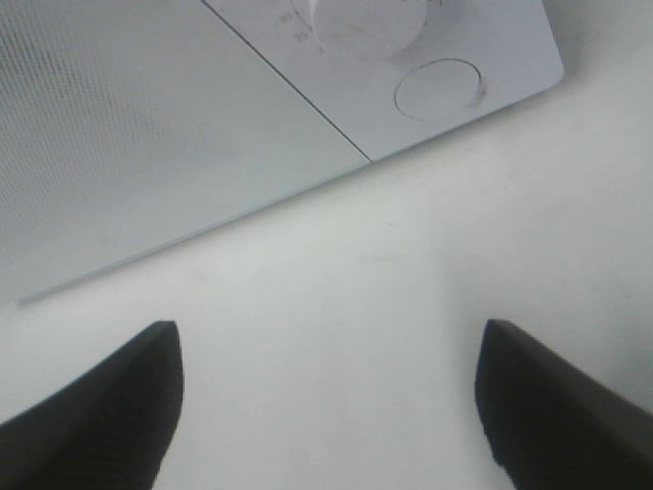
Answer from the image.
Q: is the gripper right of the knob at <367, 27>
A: no
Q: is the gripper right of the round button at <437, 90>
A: no
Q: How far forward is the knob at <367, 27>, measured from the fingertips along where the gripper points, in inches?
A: ~2.7 in
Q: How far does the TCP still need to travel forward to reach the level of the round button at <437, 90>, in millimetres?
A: ~113 mm
